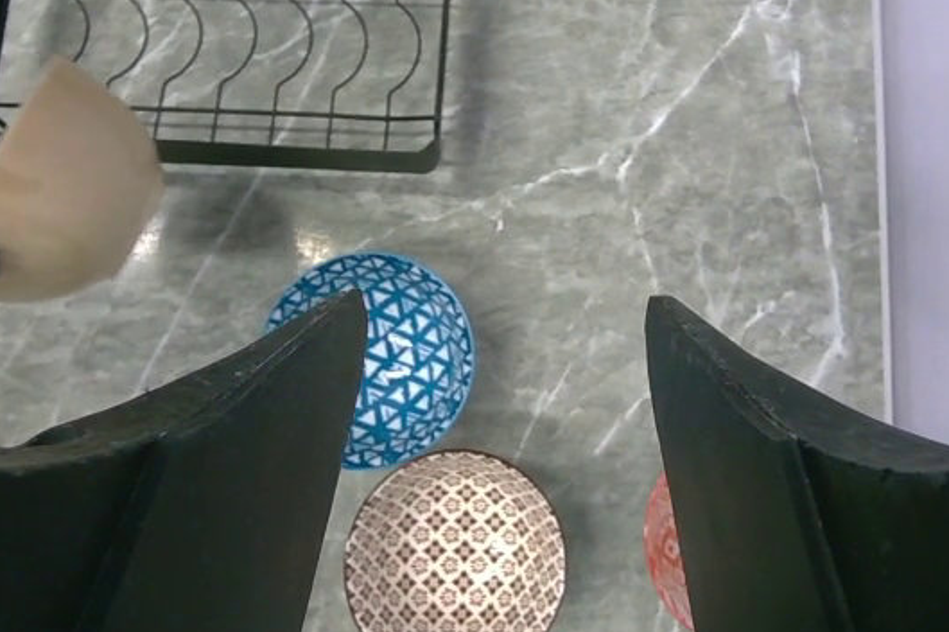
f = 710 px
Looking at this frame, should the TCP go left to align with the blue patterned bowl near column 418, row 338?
Yes.
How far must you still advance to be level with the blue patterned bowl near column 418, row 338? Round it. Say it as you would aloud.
Fourteen centimetres.
